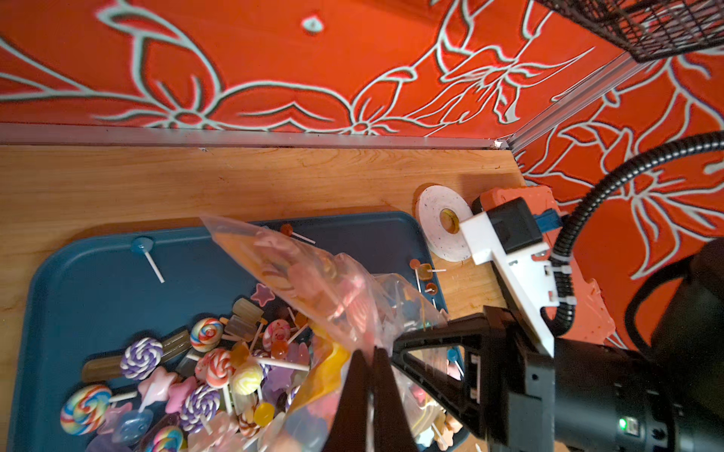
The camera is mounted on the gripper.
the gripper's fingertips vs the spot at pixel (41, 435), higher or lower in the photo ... Higher
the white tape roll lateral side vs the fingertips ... Right
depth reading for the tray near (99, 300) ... 205 millimeters
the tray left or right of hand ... Left
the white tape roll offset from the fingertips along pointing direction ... 328 millimeters
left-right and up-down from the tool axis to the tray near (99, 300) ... Left by 216 millimeters, then down by 60 millimeters
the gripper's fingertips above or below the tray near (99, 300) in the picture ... Below
